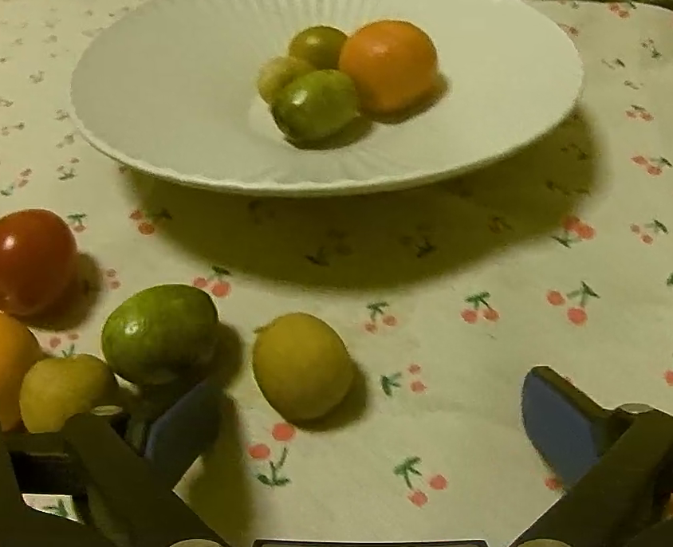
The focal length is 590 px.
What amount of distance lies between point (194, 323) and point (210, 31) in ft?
0.634

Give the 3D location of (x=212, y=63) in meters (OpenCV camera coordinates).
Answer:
(-0.060, -0.099, 0.267)

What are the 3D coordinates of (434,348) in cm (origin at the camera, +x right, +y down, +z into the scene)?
(2.8, 2.1, 16.8)

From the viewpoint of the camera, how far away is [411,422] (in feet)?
0.497

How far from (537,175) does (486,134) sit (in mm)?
37

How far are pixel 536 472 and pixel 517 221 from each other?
9.6 centimetres

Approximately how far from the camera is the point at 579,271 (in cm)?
18.5

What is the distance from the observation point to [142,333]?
0.421ft

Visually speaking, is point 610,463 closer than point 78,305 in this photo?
Yes

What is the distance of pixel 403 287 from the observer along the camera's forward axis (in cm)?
18.6

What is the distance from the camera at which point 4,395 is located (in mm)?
141

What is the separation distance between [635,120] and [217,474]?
0.240 metres

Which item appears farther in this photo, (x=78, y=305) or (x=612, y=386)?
(x=78, y=305)

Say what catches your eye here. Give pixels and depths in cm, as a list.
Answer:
- yellow-green fruit (301, 364): 14.5 cm
- shiny red tomato (25, 263): 16.6 cm
- small yellow fruit (66, 388): 13.1 cm
- glossier green fruit (160, 332): 12.9 cm

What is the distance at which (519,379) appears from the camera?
158 millimetres

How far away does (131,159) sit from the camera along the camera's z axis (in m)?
0.170

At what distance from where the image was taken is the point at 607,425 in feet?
0.315

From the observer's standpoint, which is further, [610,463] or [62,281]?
[62,281]
